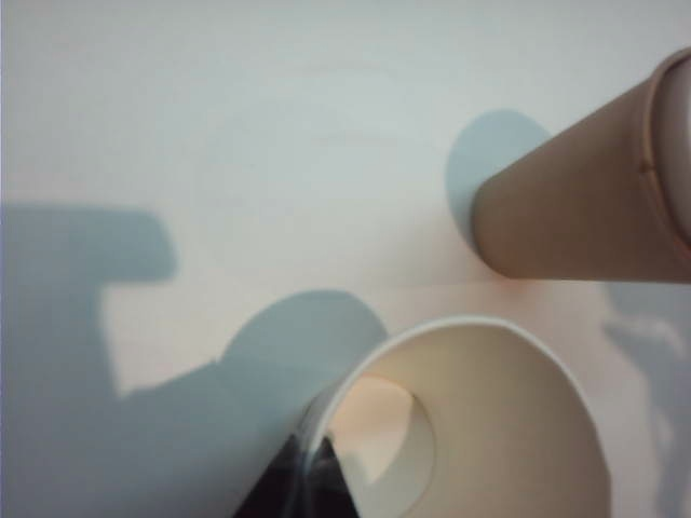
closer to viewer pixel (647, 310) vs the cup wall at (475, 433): The cup wall at (475, 433).
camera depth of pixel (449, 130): 0.228 metres.
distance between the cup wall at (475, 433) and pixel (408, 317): 0.066 metres.
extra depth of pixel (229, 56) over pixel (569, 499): 0.072 metres.
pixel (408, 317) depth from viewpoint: 0.207 metres.
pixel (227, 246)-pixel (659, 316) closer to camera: Pixel (227, 246).
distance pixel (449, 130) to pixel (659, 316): 0.156 metres.
